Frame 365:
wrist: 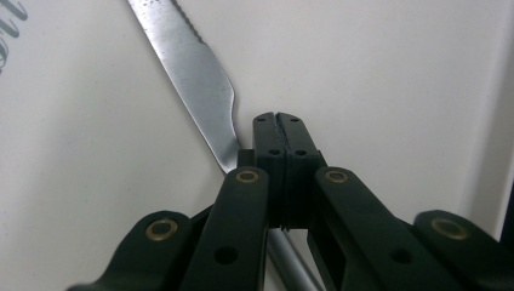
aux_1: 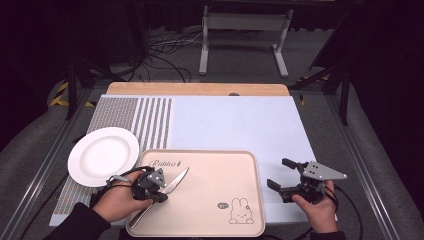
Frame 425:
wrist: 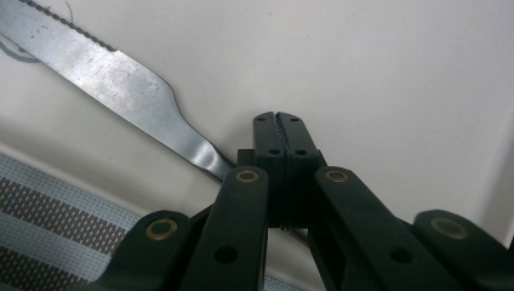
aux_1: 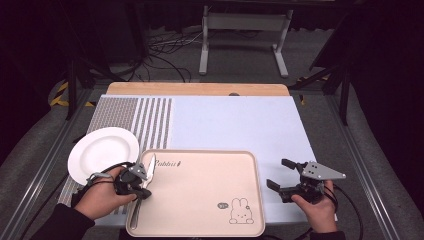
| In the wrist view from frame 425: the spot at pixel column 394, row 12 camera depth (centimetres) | 12.1 |
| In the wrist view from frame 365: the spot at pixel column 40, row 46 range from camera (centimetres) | 10.3 |
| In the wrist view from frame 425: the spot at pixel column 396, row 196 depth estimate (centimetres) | 11.6 |
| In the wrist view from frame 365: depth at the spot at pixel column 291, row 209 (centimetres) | 8.1 |
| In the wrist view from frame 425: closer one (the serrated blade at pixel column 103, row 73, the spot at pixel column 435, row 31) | serrated blade at pixel column 103, row 73 |
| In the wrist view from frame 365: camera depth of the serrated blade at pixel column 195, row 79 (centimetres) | 10.9 |
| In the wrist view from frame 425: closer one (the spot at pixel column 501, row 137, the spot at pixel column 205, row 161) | spot at pixel column 205, row 161 |
